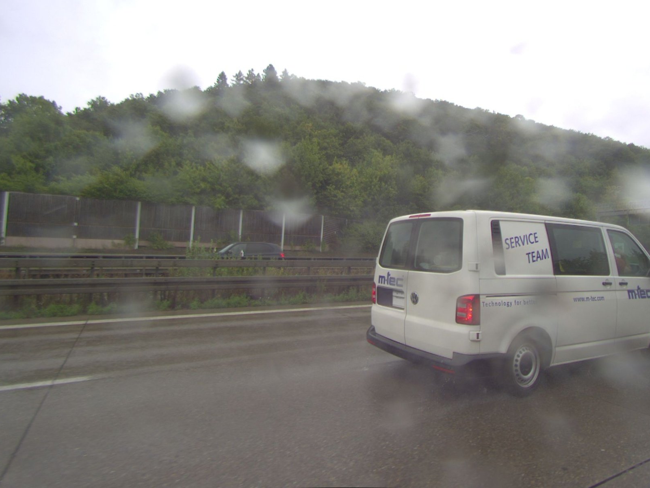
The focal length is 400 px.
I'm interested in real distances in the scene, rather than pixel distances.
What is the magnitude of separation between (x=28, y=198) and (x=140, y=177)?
7.29 metres

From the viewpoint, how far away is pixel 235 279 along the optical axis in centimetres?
1048

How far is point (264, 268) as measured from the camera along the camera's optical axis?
466 inches

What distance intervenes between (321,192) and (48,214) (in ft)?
71.8

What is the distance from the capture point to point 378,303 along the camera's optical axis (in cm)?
325

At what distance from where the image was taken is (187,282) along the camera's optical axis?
32.5ft

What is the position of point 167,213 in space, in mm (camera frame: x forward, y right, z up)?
(33210, -12678, 2341)

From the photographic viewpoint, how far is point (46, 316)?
27.8 feet

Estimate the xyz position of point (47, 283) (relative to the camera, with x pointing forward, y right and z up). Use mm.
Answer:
(8672, -5728, -786)

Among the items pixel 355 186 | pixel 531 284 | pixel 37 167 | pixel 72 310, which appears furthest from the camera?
pixel 355 186

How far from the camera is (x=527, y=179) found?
56678mm

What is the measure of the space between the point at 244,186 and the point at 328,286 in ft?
111

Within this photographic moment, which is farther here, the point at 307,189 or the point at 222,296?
the point at 307,189

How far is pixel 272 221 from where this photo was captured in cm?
3714

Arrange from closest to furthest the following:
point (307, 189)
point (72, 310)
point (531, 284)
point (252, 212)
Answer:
point (531, 284)
point (72, 310)
point (252, 212)
point (307, 189)

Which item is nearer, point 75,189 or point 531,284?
point 531,284

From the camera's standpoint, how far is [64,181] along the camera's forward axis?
30658mm

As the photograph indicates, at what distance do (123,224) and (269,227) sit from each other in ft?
38.5

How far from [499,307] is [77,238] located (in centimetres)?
3325

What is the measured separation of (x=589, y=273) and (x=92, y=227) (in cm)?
3339

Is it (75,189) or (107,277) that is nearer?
(107,277)

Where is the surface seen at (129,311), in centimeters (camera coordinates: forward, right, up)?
(910, -430, -143)

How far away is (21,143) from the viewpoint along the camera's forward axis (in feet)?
115
